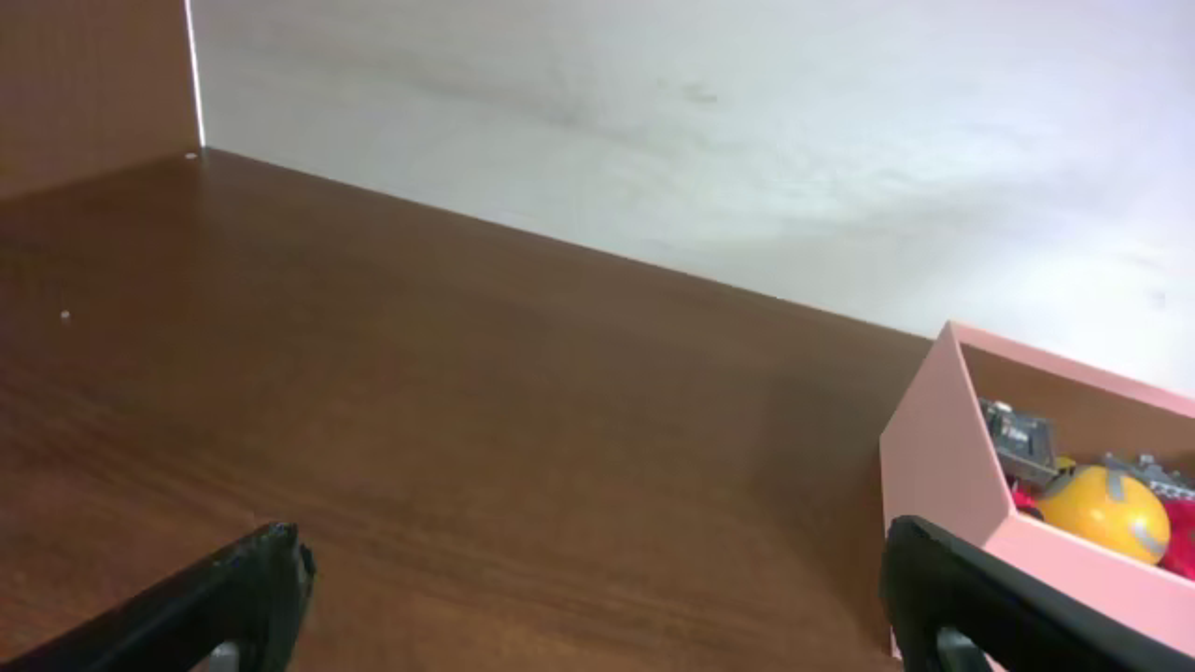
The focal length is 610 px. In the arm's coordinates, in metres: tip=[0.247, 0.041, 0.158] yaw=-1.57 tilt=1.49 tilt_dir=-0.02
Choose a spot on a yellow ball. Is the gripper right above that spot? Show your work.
Yellow ball: at (1096, 503)
Going straight down, the gripper lands: below the image
Error right in the image: about 0.278 m
Error up in the image: about 0.154 m
Image right, in the arm's axes = (cos(yaw), sin(yaw)) = (cos(-1.57), sin(-1.57)) = (0.001, -1.000)
Image up, in the arm's axes = (-sin(yaw), cos(yaw)) = (1.000, 0.001)
Move = error right * image right + error up * image up = 0.278 * (0.001, -1.000) + 0.154 * (1.000, 0.001) = (0.154, -0.278) m
New position = tip + move = (0.247, 0.041) + (0.154, -0.278) = (0.401, -0.237) m
Distance to move = sqrt(0.154^2 + (-0.278)^2) = 0.318 m
Lined up (within 0.02 m)? 0.318 >= 0.02, so no
